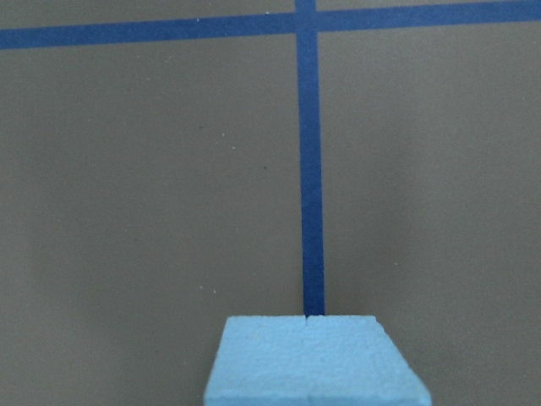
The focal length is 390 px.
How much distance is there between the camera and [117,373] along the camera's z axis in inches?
7.36

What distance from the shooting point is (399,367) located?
4.42 inches

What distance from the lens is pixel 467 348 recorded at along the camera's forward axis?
7.07 inches

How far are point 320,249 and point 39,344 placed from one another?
0.144 m

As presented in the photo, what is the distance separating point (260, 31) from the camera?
18.6 centimetres

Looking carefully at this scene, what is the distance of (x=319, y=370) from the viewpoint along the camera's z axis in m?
0.110

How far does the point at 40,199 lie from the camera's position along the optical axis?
0.623 ft

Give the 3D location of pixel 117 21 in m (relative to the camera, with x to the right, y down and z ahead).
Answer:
(-0.074, -0.088, 0.189)

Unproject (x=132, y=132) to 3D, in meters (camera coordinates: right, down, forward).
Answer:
(-0.067, -0.033, 0.188)

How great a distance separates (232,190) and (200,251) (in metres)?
0.033

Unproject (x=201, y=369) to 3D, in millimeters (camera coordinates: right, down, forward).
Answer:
(-33, 80, 185)

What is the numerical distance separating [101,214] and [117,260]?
23mm

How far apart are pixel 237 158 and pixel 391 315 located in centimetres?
10.3

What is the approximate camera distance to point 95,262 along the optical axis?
0.188 metres

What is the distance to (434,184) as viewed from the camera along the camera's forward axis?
0.181 m

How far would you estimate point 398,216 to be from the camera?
182mm

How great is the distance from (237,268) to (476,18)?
0.162 meters

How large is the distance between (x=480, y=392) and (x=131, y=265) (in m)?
0.174
